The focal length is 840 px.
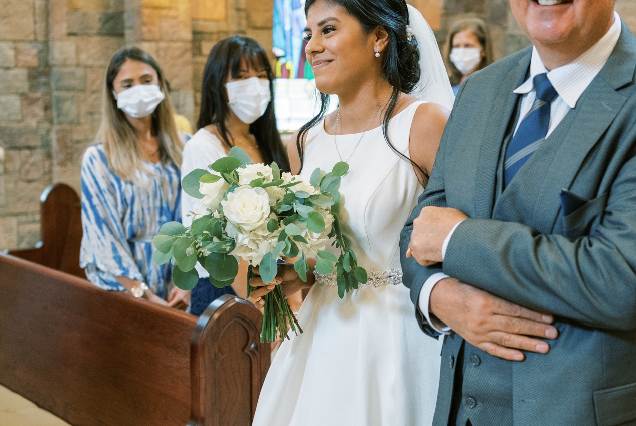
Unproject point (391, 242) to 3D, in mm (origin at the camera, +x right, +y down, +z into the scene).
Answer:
(167, 67, 1894)

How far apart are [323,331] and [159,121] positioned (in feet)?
6.29

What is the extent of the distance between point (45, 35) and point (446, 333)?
192 inches

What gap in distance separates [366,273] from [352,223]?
117 millimetres

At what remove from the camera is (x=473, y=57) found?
176 inches

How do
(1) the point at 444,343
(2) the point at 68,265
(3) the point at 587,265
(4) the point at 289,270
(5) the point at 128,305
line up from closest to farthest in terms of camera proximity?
1. (3) the point at 587,265
2. (1) the point at 444,343
3. (4) the point at 289,270
4. (5) the point at 128,305
5. (2) the point at 68,265

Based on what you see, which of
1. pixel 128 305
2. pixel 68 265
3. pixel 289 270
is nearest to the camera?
pixel 289 270

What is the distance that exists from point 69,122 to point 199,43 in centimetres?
104

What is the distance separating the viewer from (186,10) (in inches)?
226

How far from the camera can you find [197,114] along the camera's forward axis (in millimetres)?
6084

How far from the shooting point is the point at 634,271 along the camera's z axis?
3.70 ft

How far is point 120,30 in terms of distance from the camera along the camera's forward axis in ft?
19.2

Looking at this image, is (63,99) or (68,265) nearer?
(68,265)

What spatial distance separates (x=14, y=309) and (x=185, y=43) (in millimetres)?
2991

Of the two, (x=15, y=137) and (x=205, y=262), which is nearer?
(x=205, y=262)

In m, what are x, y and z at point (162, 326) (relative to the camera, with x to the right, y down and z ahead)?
(-0.43, 0.31, 2.39)

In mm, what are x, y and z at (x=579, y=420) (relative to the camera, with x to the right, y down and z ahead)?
(377, 299, 1206)

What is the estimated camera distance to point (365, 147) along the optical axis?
6.28 feet

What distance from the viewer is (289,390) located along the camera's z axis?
6.18ft

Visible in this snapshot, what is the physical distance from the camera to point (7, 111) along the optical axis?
18.3 feet

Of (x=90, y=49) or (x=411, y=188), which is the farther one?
(x=90, y=49)

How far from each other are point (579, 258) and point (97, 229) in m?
2.49

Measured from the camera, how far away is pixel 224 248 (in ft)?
5.44
